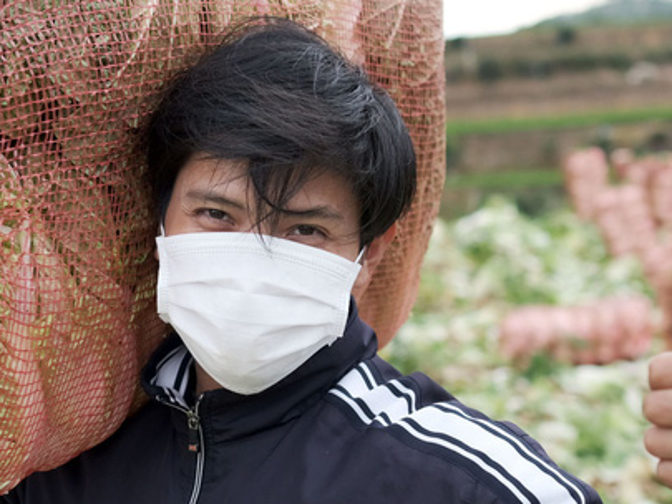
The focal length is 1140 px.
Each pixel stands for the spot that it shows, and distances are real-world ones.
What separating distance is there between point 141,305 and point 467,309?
7.24m

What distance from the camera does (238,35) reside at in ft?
5.10

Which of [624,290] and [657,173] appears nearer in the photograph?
[624,290]

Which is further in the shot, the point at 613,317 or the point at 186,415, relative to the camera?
the point at 613,317

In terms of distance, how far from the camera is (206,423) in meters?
1.52

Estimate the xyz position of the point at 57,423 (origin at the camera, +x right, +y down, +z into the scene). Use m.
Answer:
(-0.39, 0.24, 1.54)

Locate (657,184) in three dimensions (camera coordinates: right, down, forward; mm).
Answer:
(3039, -633, 11201)

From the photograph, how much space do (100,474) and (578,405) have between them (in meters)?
4.90

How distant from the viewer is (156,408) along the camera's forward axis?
1.70 meters

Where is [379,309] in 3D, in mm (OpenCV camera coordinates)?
(77, 105, 2090)

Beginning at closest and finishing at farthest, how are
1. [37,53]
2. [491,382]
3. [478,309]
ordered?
[37,53]
[491,382]
[478,309]

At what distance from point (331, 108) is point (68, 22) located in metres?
0.35

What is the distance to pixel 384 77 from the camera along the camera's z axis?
186 cm

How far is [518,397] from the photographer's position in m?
6.41

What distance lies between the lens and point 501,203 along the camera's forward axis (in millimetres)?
13109

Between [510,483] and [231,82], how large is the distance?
60 cm

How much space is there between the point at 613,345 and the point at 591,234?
16.2ft

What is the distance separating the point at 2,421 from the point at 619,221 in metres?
9.68

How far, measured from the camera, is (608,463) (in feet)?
17.6

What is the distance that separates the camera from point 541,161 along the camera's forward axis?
17.9 m

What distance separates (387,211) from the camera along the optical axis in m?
1.58

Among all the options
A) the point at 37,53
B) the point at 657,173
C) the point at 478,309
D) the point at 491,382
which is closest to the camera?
the point at 37,53

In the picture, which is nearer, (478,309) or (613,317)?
(613,317)
